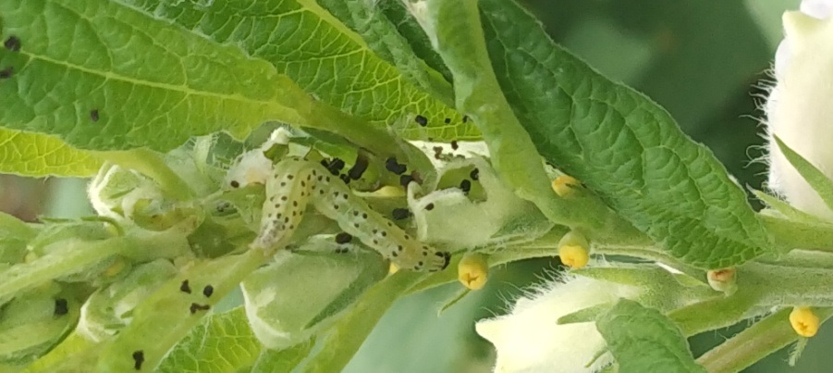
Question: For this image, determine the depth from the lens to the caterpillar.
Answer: 11.0 centimetres.

